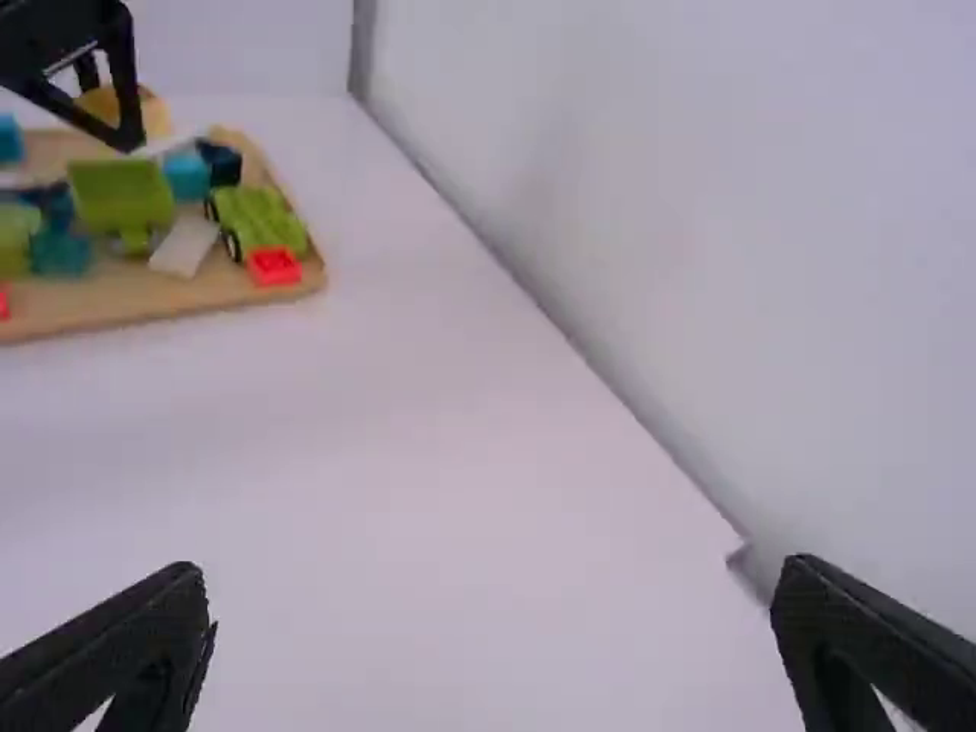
1. What is the distance between the camera and the block at x=272, y=267?
A) 32.9 inches
B) 18.4 inches
C) 58.5 inches
B) 18.4 inches
2. Is the block at x=272, y=267 further left than the gripper is?
A) Yes
B) No
A) Yes
